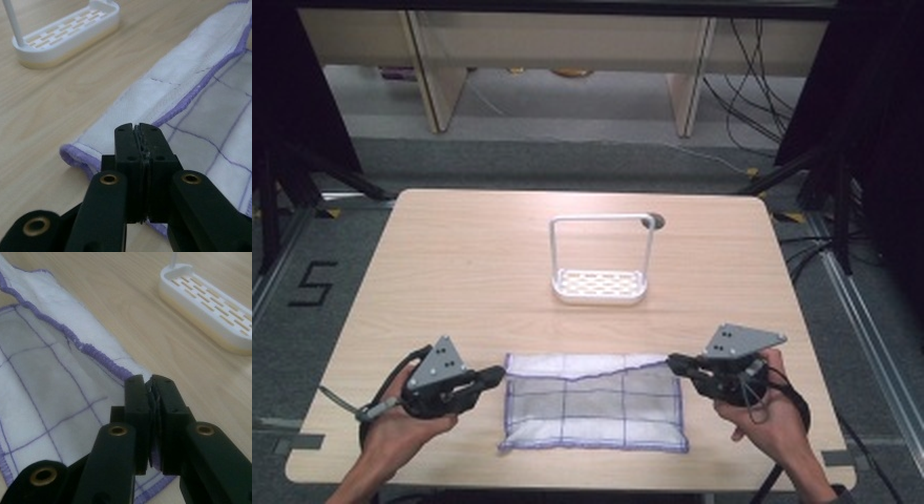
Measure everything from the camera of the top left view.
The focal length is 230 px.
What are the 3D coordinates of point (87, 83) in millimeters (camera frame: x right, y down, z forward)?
(-44, -49, 261)

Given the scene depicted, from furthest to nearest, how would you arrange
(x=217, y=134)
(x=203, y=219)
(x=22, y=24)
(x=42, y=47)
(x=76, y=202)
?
(x=22, y=24) → (x=42, y=47) → (x=217, y=134) → (x=76, y=202) → (x=203, y=219)

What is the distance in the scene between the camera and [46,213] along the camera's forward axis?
0.195ft

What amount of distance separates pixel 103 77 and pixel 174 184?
217 millimetres

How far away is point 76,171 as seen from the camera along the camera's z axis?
0.623ft

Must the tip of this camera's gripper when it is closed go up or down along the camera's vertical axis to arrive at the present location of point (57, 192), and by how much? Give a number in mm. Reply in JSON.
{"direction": "down", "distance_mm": 45}

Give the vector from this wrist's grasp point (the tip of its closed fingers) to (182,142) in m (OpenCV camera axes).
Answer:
(0.046, 0.007, 0.098)

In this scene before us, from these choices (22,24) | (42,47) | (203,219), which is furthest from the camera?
(22,24)

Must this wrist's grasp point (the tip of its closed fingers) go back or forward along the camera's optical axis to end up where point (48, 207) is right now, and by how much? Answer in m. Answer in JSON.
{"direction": "forward", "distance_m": 0.056}

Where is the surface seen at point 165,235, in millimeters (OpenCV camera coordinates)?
(27, 77, 160)

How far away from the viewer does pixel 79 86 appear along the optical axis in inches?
10.12

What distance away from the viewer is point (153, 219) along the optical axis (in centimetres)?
8.0

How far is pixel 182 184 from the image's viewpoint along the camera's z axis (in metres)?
0.069

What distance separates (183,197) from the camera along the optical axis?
63 mm

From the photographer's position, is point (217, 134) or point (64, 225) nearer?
point (64, 225)

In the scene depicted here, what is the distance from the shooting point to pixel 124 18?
1.190 feet

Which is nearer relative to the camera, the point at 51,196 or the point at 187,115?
the point at 51,196

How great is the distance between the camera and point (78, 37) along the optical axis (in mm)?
286

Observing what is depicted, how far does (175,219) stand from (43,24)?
1.183ft

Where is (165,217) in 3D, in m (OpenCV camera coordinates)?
(0.014, 0.032, 0.080)

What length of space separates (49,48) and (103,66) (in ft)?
0.216

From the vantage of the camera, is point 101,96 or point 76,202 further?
point 101,96

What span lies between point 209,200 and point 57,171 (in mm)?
151

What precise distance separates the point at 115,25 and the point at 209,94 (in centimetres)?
17.1

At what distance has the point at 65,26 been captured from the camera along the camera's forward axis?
0.318 meters

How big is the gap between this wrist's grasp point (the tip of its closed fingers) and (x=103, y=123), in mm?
70
